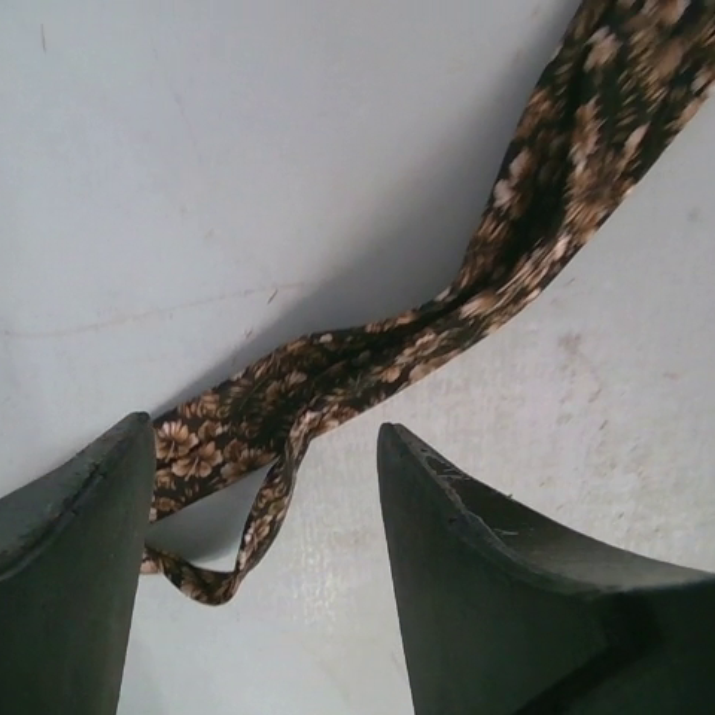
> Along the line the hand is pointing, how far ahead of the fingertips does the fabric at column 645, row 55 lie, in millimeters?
143 mm ahead.
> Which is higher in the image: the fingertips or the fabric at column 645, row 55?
The fabric at column 645, row 55 is higher in the image.
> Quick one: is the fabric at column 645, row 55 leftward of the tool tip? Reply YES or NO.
NO.
